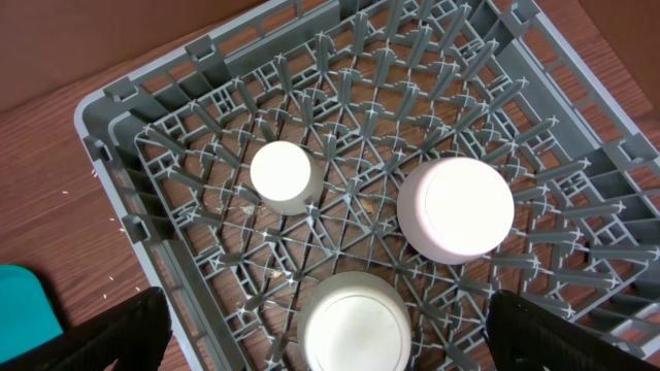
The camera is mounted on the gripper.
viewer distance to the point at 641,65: 0.44 metres
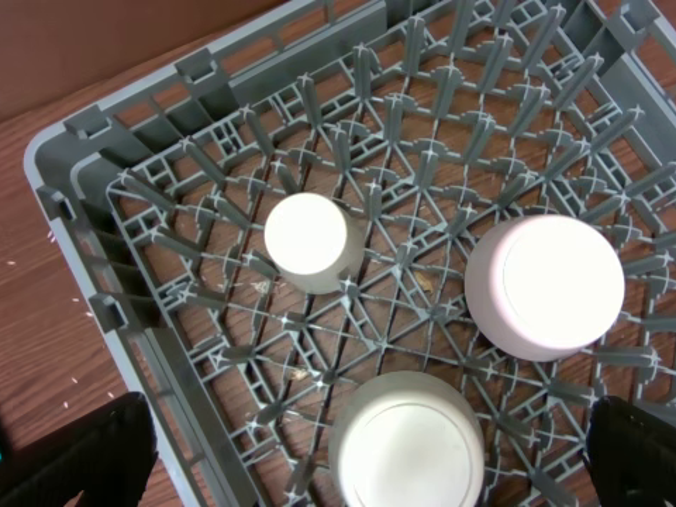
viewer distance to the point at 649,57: 0.38 metres
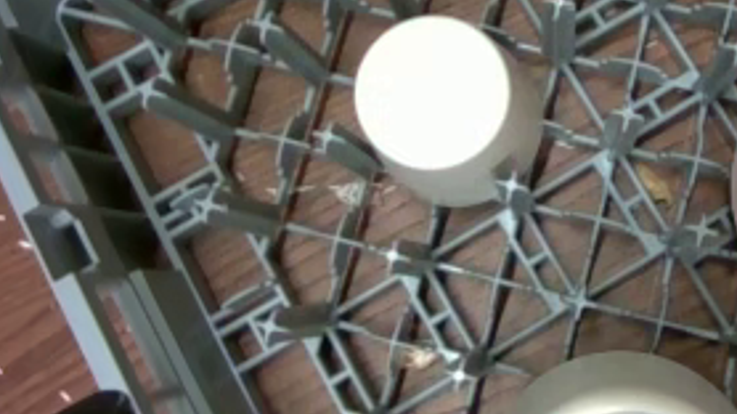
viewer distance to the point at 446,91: 0.31 metres
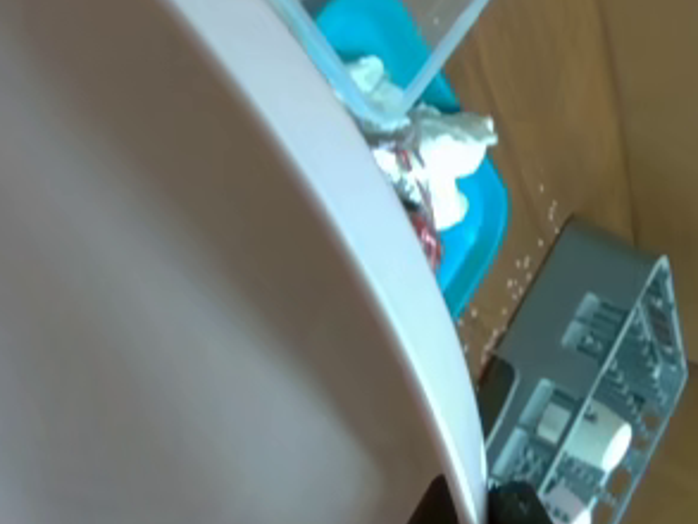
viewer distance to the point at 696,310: 1.05 metres
